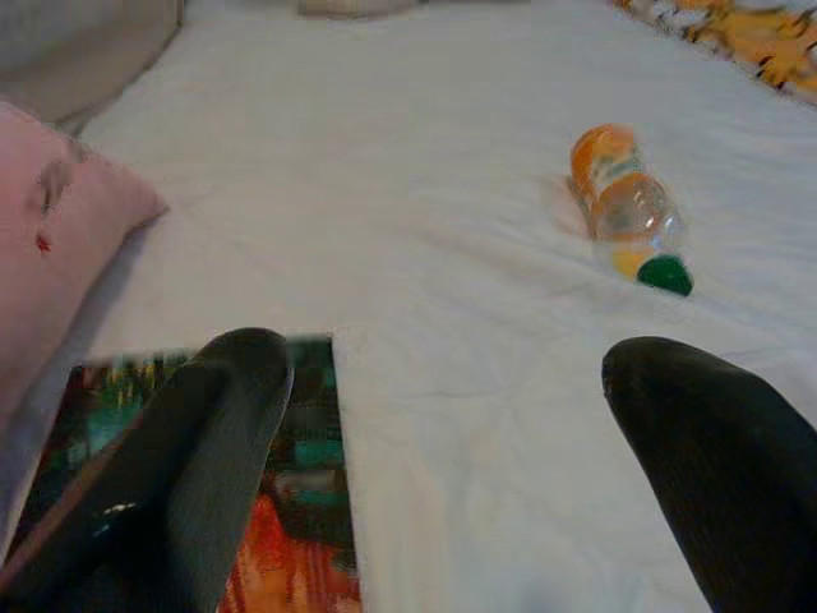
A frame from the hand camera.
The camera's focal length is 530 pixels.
From where the picture was taken, the book is about 23 cm away.
In this image, the depth of the bottle is roughly 39 cm.
Tip to tip, the green cap measures about 3 cm.
The green cap appears at a camera distance of 34 cm.
The estimated width of the green cap is 2 cm.
To grasp the bottle, the gripper must open about 6 cm.
